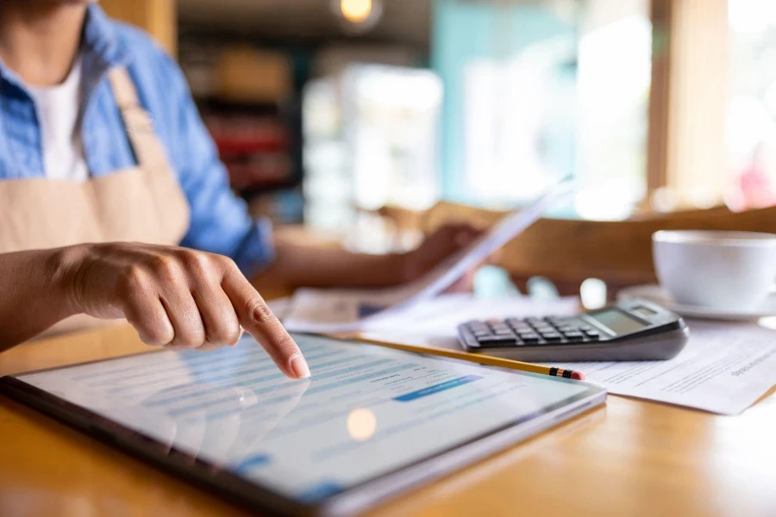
How much is the distance from the yellow pencil located at (479, 358) to the tablet screen located at (306, 413) in mm?
Answer:
Approximately 155 millimeters.
